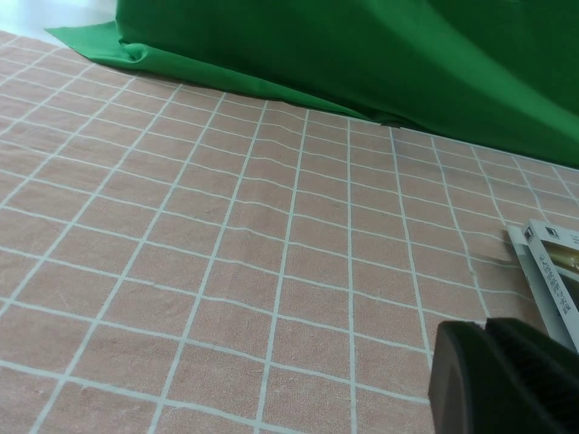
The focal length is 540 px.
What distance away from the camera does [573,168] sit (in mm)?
643

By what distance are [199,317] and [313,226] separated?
145 millimetres

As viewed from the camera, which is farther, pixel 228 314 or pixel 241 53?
pixel 241 53

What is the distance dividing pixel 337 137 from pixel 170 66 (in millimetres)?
203

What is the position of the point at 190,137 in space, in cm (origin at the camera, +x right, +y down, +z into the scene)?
(-9.5, -7.7, 52.3)

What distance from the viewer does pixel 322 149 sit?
1.829ft

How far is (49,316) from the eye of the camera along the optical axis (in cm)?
31.0

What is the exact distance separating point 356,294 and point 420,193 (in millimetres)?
176

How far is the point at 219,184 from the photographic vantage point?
465 millimetres

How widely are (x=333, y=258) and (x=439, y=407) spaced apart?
0.30 metres

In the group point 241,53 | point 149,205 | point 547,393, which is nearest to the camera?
point 547,393

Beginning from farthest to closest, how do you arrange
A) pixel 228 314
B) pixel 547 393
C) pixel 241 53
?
pixel 241 53, pixel 228 314, pixel 547 393

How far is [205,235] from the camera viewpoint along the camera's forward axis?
0.40 meters

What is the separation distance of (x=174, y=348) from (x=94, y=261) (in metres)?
0.09

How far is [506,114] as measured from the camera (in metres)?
0.61

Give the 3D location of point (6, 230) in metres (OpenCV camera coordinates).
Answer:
(-0.190, 0.009, 0.363)

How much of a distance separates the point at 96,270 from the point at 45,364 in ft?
0.26

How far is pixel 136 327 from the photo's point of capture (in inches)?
12.51

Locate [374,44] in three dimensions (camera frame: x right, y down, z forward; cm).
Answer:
(8.8, -18.0, 57.5)

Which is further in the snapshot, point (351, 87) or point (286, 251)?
point (351, 87)

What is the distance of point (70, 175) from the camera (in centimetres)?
43.0

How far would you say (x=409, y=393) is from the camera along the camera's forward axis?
0.32 meters

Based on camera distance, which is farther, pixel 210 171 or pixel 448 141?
pixel 448 141
